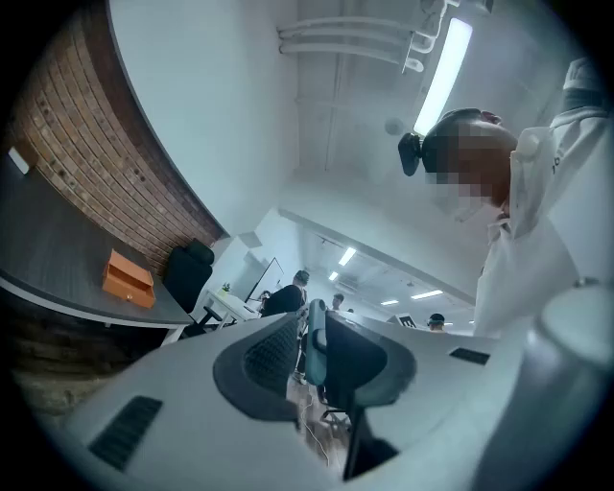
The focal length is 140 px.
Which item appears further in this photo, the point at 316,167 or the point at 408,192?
the point at 316,167

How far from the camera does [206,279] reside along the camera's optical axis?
4.393ft

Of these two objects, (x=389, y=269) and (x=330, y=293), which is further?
(x=330, y=293)

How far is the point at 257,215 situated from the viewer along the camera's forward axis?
174.7cm

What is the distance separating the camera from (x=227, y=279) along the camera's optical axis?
1754 mm

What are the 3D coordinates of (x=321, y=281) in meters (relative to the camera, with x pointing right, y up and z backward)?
(0.577, -1.602, -5.915)

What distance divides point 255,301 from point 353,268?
128.12 inches

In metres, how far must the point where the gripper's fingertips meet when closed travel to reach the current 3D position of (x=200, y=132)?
1.317

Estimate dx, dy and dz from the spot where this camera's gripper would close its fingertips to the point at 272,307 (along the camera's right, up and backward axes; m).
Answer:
(-0.400, -0.666, -1.411)

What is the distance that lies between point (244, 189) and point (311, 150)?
128.4 centimetres

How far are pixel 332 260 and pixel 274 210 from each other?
10.889 feet

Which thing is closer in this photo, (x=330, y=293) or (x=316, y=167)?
(x=316, y=167)

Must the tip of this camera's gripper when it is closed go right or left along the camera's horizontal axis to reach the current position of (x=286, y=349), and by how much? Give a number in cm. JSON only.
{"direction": "left", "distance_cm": 2.3}

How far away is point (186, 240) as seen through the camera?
1.183 meters

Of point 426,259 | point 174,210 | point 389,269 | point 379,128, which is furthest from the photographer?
point 389,269

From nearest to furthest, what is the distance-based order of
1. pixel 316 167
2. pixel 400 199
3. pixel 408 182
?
pixel 408 182, pixel 400 199, pixel 316 167

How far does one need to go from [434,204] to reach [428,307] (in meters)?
4.424

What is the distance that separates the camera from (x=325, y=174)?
227.0cm

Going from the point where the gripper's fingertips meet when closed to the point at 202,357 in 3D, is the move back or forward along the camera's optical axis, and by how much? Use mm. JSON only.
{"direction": "back", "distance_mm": 63}

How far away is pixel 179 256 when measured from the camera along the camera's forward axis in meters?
1.036

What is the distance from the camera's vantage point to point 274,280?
3.267m

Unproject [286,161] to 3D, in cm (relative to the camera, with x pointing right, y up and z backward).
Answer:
(-31.8, 120.3, -196.0)

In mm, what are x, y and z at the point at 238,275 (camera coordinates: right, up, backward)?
(-1130, -531, -2198)

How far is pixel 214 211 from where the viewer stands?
1241 millimetres

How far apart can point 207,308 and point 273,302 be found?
0.695 m

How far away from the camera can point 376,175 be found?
1998mm

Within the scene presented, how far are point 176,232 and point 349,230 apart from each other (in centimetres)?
187.7
